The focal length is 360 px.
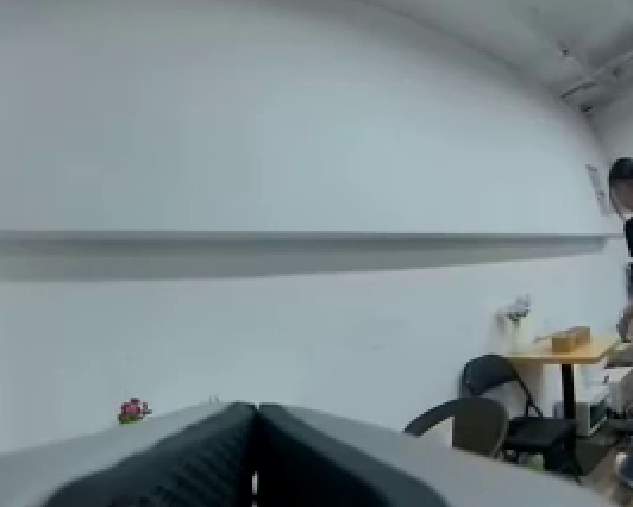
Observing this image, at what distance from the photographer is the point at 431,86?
7.321 feet

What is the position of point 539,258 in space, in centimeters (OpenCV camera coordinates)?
(178.8, 5.8, 272.9)

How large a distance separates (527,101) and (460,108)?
129.0 cm

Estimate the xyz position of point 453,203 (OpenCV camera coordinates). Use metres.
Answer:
(0.785, -0.276, 2.016)

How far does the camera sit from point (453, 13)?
238.2 cm

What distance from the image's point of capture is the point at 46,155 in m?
1.004

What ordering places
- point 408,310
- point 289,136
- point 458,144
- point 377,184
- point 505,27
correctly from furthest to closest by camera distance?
point 505,27 → point 458,144 → point 408,310 → point 377,184 → point 289,136

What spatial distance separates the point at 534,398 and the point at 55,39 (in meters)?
3.526

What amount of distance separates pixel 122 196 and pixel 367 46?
5.629 feet

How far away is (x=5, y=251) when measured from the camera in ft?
3.283

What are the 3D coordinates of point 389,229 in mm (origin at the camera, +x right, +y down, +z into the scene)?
(345, -110, 1706)

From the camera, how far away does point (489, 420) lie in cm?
150.6

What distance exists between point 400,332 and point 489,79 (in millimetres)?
2292

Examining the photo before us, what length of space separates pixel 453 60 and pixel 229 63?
1.888 m

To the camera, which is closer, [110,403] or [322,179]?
[110,403]

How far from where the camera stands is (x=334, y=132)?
1684mm

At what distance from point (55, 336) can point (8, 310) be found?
198 millimetres

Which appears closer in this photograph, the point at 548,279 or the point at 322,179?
the point at 322,179

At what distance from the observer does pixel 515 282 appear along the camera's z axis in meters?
2.470

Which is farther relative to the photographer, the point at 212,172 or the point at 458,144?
the point at 458,144

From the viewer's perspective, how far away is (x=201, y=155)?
1.307 metres

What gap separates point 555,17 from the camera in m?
2.682

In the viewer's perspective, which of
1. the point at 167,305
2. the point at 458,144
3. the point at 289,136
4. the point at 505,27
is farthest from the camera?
the point at 505,27
